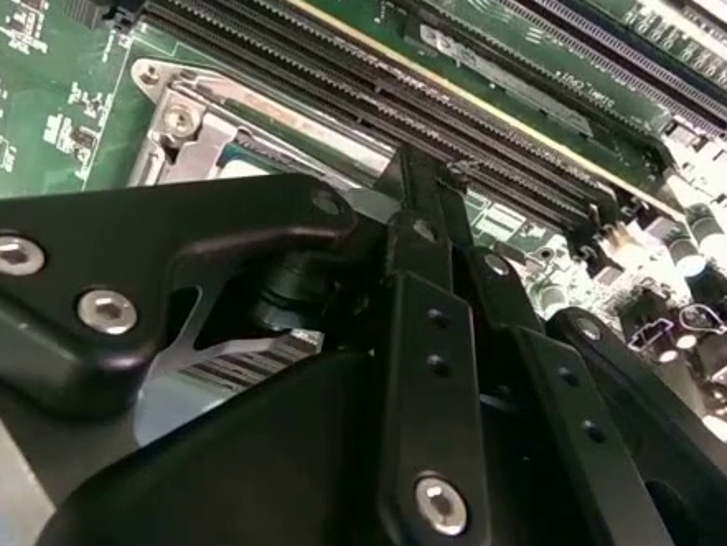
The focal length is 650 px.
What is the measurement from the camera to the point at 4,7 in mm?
160

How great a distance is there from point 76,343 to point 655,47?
0.143m

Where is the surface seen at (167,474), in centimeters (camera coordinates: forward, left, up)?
(6.3, 1.9, -1.9)

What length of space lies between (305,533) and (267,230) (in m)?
0.046

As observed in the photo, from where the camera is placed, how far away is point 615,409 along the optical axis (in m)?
0.105

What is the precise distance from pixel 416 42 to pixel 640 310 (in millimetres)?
123

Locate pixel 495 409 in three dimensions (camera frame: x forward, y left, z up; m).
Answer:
(0.093, -0.019, -0.019)

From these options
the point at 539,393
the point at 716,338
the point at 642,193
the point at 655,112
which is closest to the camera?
the point at 539,393

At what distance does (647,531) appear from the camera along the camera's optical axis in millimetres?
73

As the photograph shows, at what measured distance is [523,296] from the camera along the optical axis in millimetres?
121

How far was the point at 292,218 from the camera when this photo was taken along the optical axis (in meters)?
0.101

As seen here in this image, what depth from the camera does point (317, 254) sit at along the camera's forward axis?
0.105m

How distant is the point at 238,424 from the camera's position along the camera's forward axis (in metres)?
0.072

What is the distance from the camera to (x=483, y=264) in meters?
0.124

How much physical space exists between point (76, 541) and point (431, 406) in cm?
3.8

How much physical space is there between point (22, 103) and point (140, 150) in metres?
0.036

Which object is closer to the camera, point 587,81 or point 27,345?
point 27,345

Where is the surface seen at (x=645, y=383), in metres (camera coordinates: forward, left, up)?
(0.110, -0.047, -0.018)

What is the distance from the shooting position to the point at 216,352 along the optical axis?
105mm

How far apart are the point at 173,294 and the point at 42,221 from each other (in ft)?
0.066

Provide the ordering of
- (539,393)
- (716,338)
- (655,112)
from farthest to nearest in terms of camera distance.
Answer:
1. (716,338)
2. (655,112)
3. (539,393)

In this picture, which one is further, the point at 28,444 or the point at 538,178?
the point at 538,178

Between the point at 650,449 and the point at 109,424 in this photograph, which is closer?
the point at 109,424
